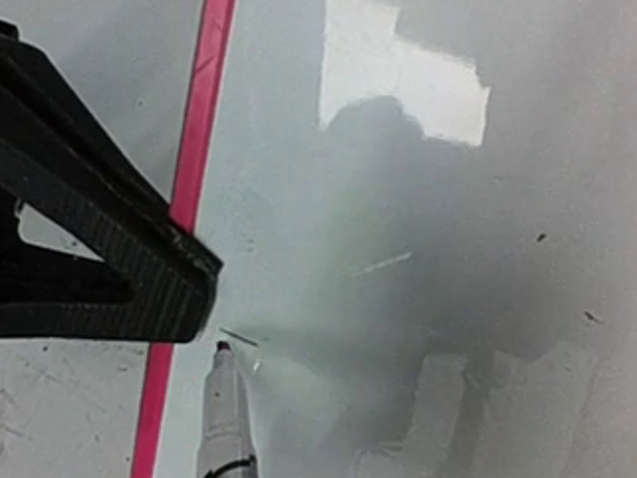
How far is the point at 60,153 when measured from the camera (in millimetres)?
129

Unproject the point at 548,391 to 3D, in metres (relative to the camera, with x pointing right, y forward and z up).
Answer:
(0.046, 0.129, -0.030)

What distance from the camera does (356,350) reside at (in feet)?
0.453

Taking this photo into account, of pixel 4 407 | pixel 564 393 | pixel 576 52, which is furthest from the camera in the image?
pixel 4 407

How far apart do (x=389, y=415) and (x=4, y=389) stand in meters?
0.249

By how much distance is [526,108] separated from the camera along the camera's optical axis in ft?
0.372

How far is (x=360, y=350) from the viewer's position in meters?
0.138

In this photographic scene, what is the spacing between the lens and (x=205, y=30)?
0.404 feet

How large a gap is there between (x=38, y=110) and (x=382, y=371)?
95 mm

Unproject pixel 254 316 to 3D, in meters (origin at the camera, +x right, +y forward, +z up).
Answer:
(-0.013, 0.142, -0.016)

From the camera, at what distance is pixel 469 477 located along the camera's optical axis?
0.141 metres

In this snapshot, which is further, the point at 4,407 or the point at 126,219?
the point at 4,407

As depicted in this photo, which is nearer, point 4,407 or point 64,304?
point 64,304

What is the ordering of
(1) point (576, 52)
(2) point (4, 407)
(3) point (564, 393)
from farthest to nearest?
(2) point (4, 407), (3) point (564, 393), (1) point (576, 52)

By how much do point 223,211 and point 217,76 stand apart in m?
0.027

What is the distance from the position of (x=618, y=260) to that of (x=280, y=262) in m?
0.065

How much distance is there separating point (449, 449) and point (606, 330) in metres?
0.042

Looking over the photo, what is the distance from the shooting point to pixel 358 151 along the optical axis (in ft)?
0.408

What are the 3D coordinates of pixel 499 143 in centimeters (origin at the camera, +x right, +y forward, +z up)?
(3.2, 11.7, 1.6)

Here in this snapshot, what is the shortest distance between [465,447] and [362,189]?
0.194ft

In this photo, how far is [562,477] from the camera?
0.134 meters

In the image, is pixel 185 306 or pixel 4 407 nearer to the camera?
pixel 185 306

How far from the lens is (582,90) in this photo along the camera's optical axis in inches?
4.31
